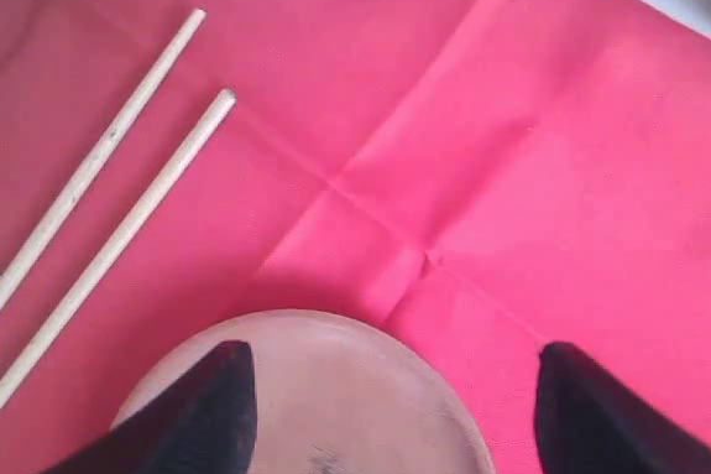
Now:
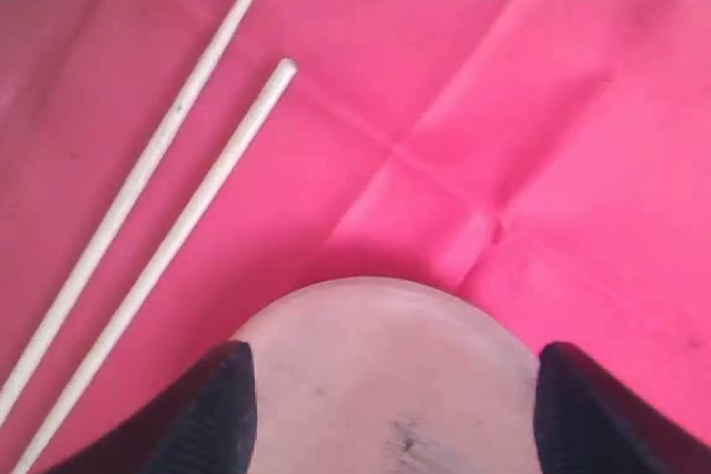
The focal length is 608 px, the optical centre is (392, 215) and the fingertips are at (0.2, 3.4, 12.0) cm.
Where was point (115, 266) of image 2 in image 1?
[35, 289]
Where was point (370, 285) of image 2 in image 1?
[297, 317]
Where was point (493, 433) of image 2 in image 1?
[412, 468]
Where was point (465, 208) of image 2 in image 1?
[395, 242]
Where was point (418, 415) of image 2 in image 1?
[338, 449]
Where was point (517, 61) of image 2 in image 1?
[451, 102]
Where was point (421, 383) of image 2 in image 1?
[342, 416]
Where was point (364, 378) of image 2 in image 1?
[285, 411]
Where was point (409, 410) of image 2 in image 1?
[329, 443]
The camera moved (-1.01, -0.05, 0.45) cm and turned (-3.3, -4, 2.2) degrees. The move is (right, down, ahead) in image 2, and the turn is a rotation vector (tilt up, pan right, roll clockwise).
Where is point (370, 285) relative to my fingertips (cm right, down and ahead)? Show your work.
In image 1: (297, 317)
Lens distortion: small
With the camera's turn undone = (297, 317) rotated by (3.3, 4, -2.2) degrees = (344, 283)
Parallax in x = 344 - 370 = -26 px
Pixels from centre = 344 - 392 = -48 px
Depth = (focal length * move right - pixels from centre * move ahead) / parallax = (608 * (-1.01) - (-48) * 0.45) / (-26) = (-614.08 - (-21.6)) / (-26) = -592.48 / (-26) = 22.8 cm
Right of the camera = (x - centre x) * depth / focal length = (370 - 392) * 22.8 / 608 = -0.8 cm
Down from the camera = (y - centre y) * depth / focal length = (285 - 215) * 22.8 / 608 = 2.6 cm
Offset = (right, down, depth) - fingertips = (-0.8, 2.6, 22.8) - (0.2, 3.4, 12.0) = (-1.0, -0.8, 10.8) cm
Between the fingers? no
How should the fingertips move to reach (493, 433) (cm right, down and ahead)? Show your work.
In image 1: (412, 468)
Lens distortion: small
With the camera's turn undone = (412, 468) rotated by (3.3, 4, -2.2) degrees = (463, 427)
Parallax in x = 463 - 493 = -30 px
Pixels from centre = 463 - 392 = 71 px
Depth = (focal length * move right - pixels from centre * move ahead) / parallax = (608 * (-1.01) - 71 * 0.45) / (-30) = (-614.08 - 31.95) / (-30) = -646.03 / (-30) = 21.5 cm
Right of the camera = (x - centre x) * depth / focal length = (493 - 392) * 21.5 / 608 = 3.6 cm
Down from the camera = (y - centre y) * depth / focal length = (433 - 215) * 21.5 / 608 = 7.7 cm
Offset = (right, down, depth) - fingertips = (3.6, 7.7, 21.5) - (0.2, 3.4, 12.0) = (3.4, 4.3, 9.5) cm
Between the fingers? no
